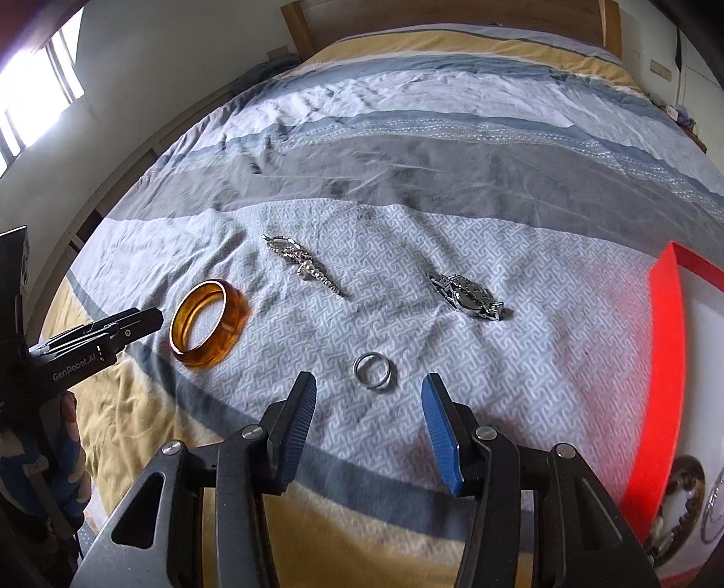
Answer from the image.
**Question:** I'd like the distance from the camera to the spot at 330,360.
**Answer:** 6.3 inches.

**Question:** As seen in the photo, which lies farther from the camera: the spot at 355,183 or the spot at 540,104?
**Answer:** The spot at 540,104.

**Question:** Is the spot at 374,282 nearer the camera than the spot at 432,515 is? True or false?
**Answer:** False.

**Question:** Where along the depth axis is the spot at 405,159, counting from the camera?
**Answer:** 10.1 inches.

